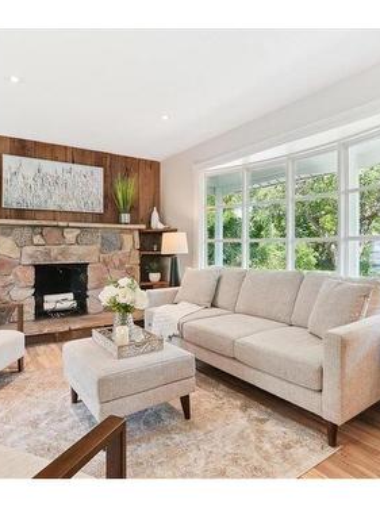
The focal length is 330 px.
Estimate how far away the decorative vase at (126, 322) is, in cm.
217.3
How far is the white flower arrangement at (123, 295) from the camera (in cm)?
213.3
